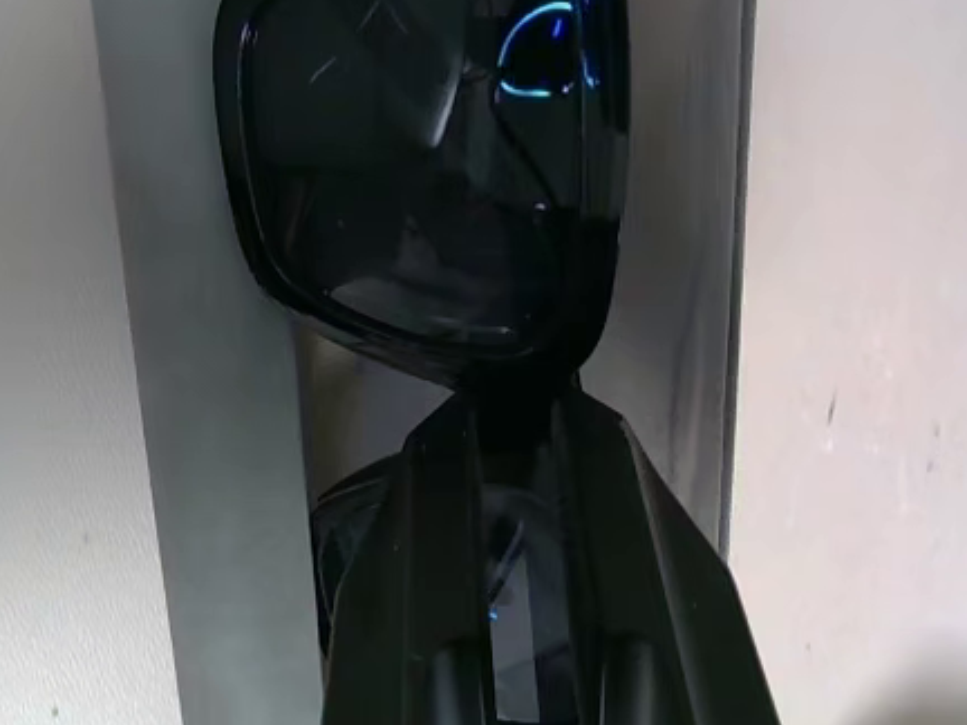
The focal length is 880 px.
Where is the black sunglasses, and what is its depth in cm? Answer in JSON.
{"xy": [428, 175], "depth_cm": 11.6}
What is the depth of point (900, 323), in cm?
21.9
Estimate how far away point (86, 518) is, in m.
0.152
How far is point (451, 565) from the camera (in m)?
0.094
